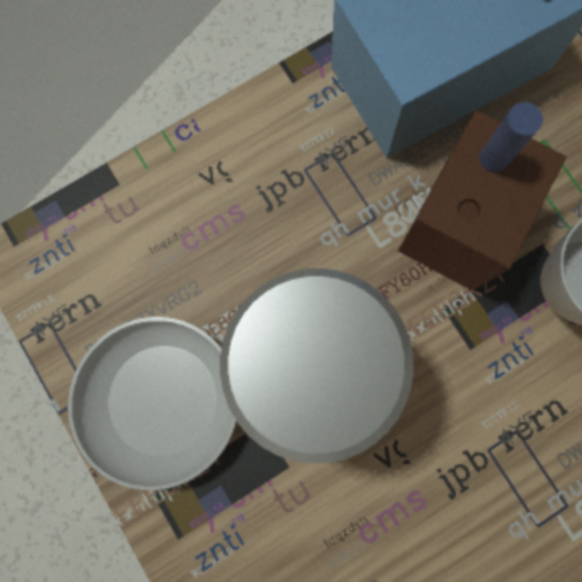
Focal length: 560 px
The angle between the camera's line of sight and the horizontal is 81°.
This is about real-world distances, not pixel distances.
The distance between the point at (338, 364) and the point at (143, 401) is 149 millimetres.
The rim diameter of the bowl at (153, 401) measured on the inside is 85 millimetres.
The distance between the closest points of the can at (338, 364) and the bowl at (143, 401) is 6 millimetres.
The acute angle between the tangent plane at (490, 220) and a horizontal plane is 0°.
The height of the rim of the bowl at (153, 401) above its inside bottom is 18 millimetres.
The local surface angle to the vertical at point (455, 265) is 0°.
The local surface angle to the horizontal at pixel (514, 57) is 90°.
